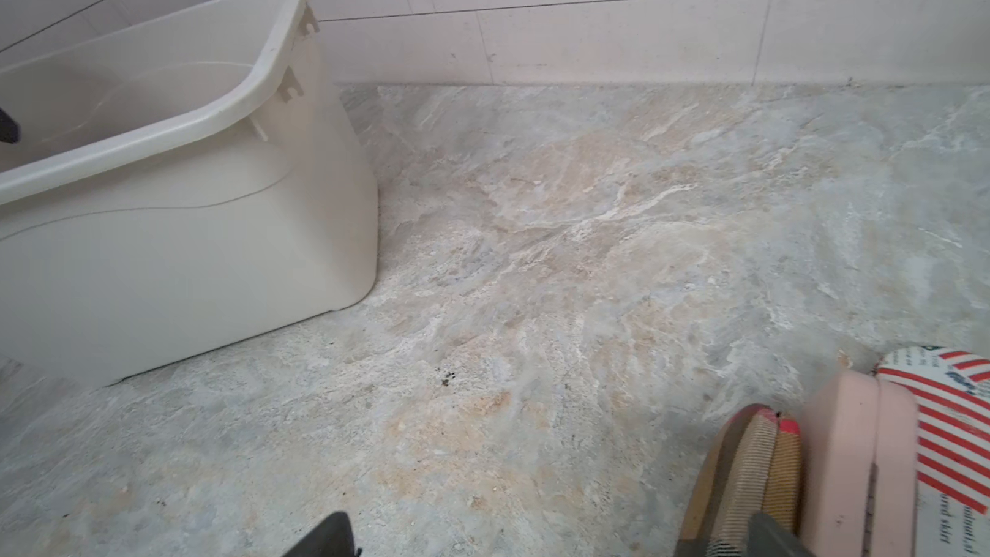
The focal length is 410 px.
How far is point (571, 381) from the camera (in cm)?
28.8
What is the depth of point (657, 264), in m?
0.331
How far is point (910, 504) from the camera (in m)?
0.155
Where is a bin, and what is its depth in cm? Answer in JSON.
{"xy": [175, 210], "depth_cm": 23.6}
